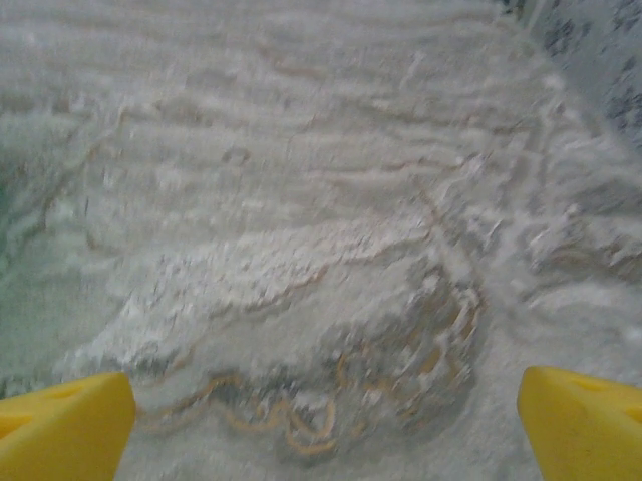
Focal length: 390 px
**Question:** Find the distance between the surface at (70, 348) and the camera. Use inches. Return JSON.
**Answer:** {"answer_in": 5.7}

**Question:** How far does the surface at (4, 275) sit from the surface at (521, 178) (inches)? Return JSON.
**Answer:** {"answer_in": 10.0}

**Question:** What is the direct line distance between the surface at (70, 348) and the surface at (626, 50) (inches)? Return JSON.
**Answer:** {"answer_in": 16.9}

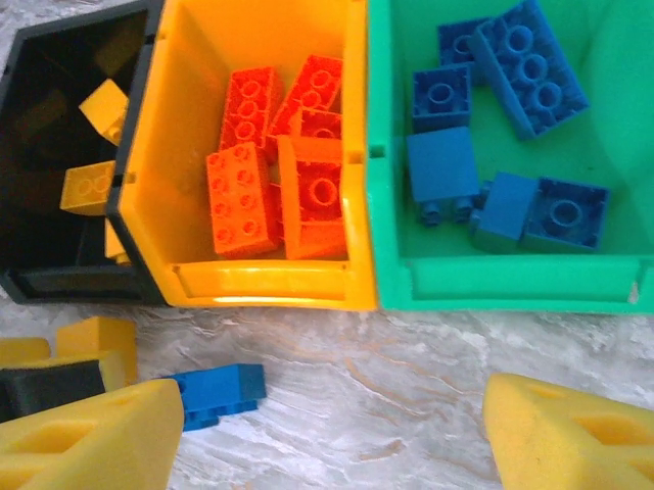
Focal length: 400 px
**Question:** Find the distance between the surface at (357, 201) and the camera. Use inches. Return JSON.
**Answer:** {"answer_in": 6.5}

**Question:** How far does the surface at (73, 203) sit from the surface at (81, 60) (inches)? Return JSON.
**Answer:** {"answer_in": 4.0}

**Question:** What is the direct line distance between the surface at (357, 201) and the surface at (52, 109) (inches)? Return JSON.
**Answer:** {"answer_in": 9.8}

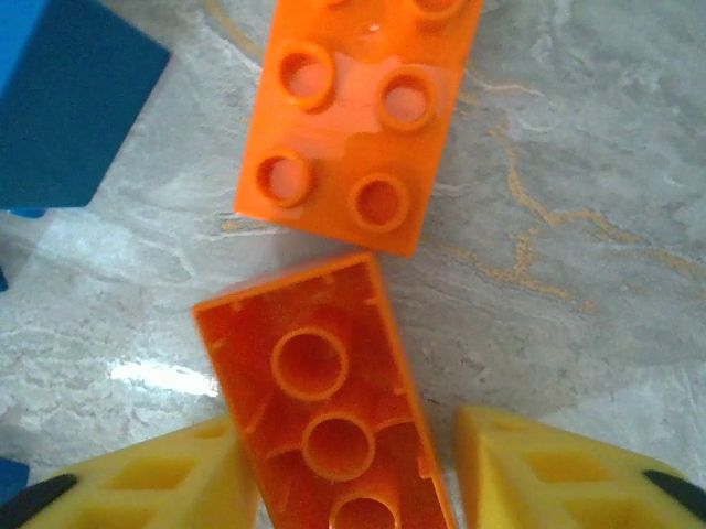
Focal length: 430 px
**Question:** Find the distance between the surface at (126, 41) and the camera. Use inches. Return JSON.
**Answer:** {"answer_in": 2.9}

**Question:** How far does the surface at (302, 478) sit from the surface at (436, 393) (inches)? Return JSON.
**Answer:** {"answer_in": 1.3}

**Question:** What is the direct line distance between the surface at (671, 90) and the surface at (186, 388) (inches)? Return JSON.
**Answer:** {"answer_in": 4.7}

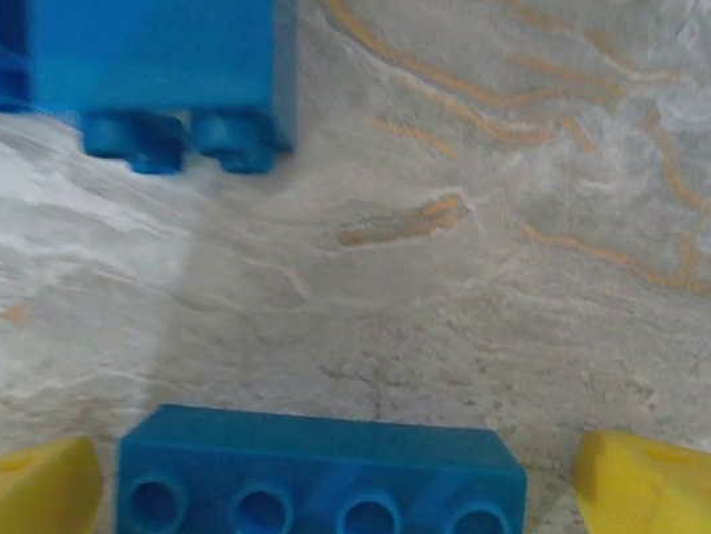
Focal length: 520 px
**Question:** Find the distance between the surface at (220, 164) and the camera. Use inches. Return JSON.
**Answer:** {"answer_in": 3.8}

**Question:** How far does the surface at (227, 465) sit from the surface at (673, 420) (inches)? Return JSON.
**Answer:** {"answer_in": 3.2}

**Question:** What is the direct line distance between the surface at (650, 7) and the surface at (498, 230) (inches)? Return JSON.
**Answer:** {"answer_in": 1.9}

